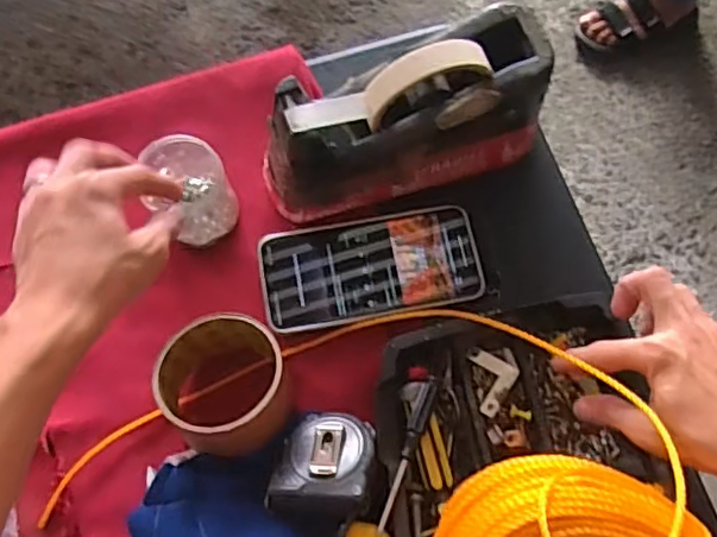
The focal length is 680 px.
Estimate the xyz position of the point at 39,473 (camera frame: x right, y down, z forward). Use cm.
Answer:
(-21.5, 13.8, 46.5)

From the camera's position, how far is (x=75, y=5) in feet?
5.045

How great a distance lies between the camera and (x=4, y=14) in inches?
60.35

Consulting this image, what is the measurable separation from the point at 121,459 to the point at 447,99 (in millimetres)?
335

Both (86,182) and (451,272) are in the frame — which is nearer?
(86,182)

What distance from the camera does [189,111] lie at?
562mm

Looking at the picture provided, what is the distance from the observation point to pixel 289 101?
43.5cm

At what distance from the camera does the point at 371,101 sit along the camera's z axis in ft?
1.460

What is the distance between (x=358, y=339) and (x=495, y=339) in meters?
0.097

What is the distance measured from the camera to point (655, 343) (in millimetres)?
393

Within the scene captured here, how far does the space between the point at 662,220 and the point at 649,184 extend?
0.082 m

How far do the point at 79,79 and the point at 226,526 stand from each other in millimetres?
1306

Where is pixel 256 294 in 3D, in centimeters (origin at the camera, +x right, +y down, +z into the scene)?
(-7.5, 1.9, 50.3)

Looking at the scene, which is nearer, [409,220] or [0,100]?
[409,220]

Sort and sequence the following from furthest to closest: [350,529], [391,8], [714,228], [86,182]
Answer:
[391,8] > [714,228] > [350,529] > [86,182]

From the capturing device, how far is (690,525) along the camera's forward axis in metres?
0.332

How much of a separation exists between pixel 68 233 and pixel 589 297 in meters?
0.330

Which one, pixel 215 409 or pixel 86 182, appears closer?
pixel 86 182

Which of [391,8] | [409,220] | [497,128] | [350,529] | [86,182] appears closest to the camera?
[86,182]

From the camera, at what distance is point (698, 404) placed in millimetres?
368

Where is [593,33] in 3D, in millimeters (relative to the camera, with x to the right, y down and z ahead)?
(505, -504, 1456)

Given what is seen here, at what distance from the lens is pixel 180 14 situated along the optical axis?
1526 mm

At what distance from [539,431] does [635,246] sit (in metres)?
0.984
